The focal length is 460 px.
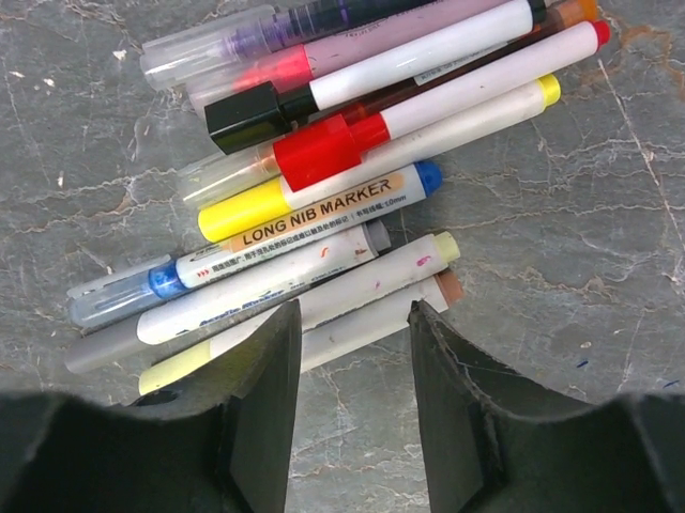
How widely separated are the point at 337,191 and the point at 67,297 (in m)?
0.106

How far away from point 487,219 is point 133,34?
0.435ft

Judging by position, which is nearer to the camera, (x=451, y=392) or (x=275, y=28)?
(x=451, y=392)

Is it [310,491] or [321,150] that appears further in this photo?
[310,491]

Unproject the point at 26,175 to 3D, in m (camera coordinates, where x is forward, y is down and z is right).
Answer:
(0.165, -0.028, -0.110)

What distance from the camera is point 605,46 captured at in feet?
0.473

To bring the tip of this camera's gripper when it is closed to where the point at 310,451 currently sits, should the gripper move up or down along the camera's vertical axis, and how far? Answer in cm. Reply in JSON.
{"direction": "down", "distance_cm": 5.8}

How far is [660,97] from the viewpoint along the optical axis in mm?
146

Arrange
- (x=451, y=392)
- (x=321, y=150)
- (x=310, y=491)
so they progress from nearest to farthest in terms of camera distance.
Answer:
1. (x=451, y=392)
2. (x=321, y=150)
3. (x=310, y=491)

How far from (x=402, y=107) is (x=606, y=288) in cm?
9.6

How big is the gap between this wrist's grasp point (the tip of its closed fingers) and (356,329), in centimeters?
1.5

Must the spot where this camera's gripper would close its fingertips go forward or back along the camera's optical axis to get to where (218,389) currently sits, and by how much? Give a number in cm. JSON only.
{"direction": "back", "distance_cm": 7.1}

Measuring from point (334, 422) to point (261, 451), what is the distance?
0.099 meters

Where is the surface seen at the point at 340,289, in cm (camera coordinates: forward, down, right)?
(15.9, 1.1, 0.0)

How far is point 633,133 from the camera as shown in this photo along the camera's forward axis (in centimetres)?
14.9

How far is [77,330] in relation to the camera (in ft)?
0.575

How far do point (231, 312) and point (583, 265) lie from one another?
4.90 inches

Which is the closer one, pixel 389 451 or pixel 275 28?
pixel 275 28

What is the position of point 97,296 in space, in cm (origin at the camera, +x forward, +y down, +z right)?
(16.4, 1.4, -8.5)

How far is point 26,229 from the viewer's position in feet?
0.554

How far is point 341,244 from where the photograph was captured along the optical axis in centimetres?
15.3

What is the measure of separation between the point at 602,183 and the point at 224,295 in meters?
0.134

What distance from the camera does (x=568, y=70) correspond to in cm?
14.6

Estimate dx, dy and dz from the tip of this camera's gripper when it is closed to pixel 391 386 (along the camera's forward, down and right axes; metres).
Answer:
(0.022, 0.031, 0.014)

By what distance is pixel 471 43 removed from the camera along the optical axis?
13.2cm

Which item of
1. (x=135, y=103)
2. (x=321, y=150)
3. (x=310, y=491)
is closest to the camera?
(x=321, y=150)

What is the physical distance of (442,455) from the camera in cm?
8.6
